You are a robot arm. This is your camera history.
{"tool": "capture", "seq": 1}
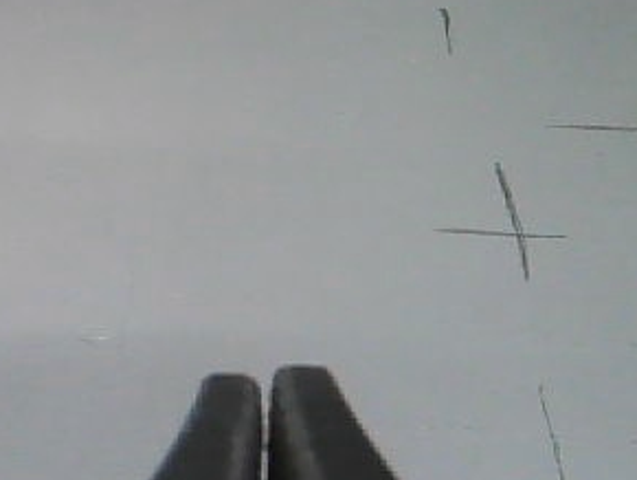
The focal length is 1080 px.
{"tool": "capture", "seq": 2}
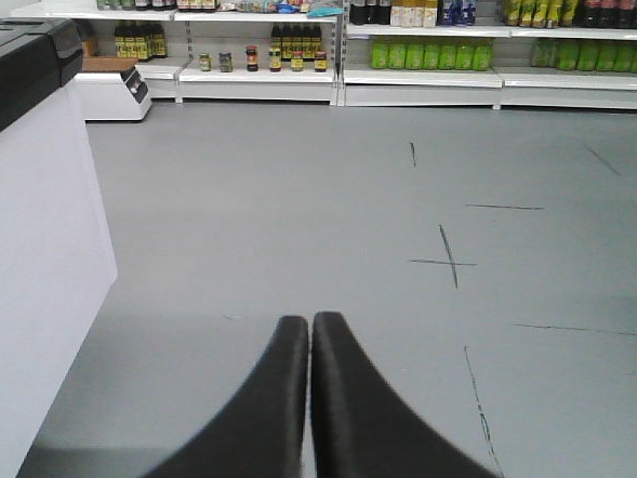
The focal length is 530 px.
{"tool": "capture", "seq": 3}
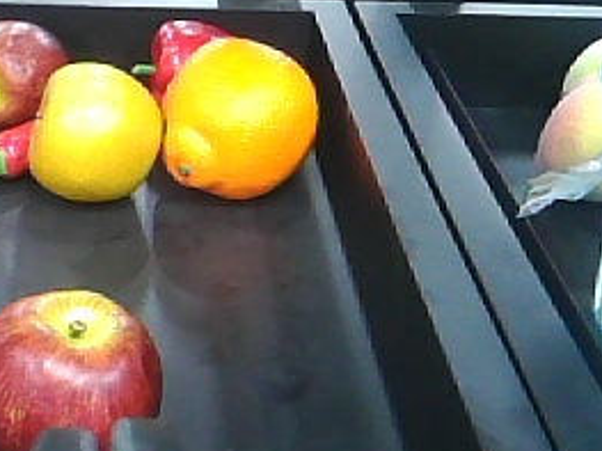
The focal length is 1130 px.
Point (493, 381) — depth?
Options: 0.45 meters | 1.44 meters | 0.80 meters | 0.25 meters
0.45 meters
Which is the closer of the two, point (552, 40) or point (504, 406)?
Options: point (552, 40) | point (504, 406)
point (504, 406)
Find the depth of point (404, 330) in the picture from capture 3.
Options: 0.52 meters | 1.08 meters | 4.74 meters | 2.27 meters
0.52 meters
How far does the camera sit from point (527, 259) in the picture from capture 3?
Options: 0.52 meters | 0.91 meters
0.52 meters
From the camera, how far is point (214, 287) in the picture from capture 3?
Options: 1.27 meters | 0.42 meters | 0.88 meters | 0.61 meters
0.61 meters
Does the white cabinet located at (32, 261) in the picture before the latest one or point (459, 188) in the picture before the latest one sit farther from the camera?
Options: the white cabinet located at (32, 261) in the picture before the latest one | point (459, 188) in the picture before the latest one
point (459, 188) in the picture before the latest one
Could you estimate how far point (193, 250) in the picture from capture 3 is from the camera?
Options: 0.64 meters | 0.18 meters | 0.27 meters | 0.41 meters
0.64 meters
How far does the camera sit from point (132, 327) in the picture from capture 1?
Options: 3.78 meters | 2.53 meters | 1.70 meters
1.70 meters
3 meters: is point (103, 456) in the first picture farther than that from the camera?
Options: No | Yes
No
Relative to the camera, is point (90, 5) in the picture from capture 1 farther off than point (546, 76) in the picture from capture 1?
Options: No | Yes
Yes
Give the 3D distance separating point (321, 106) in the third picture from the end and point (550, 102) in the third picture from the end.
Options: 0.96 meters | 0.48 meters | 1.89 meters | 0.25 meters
0.48 meters
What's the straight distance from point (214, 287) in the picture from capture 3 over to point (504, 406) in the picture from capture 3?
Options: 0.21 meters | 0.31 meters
0.21 meters
